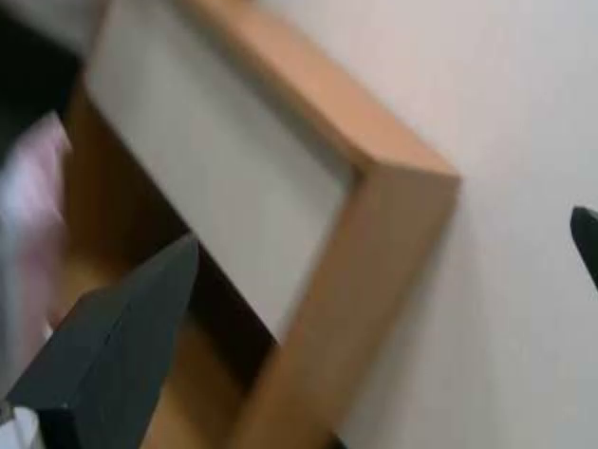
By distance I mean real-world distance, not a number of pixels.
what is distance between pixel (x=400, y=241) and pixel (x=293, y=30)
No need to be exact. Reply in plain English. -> roughly 36 cm
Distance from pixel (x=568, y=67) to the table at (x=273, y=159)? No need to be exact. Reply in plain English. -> It comes to 43 cm.
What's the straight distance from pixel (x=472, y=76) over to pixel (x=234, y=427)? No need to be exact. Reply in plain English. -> I get 51 cm.
